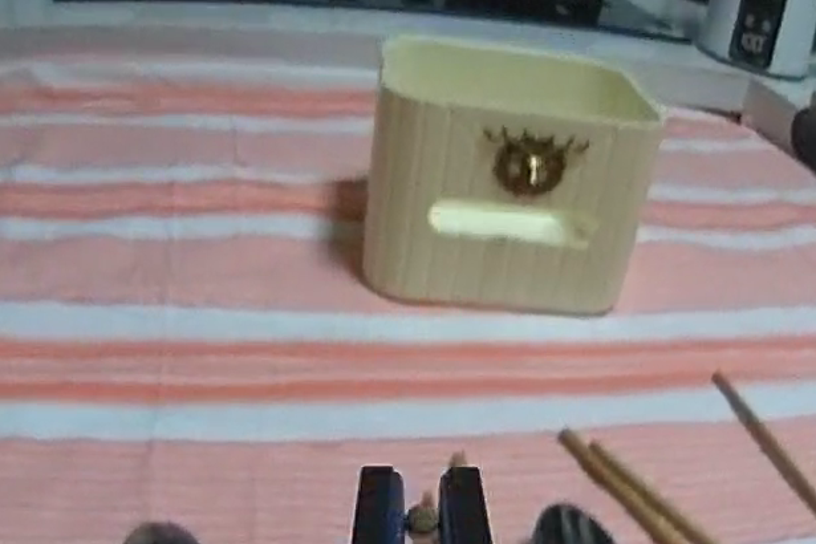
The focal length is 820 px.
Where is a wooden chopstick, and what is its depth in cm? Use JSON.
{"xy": [768, 445], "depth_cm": 39.4}
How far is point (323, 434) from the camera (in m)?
0.37
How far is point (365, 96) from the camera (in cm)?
75.2
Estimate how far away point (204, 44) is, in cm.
75.3
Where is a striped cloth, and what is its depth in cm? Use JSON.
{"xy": [84, 307], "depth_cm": 43.0}
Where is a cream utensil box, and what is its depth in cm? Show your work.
Location: (511, 163)
Edge pixels: (370, 164), (645, 193)
Size in pixels = √((645 − 370)² + (193 − 164)²) = 277 px
True size ≈ 15.6 cm
Distance from the camera = focal length × true size / size in pixels = 820 × 15.6 / 277 = 46.2 cm
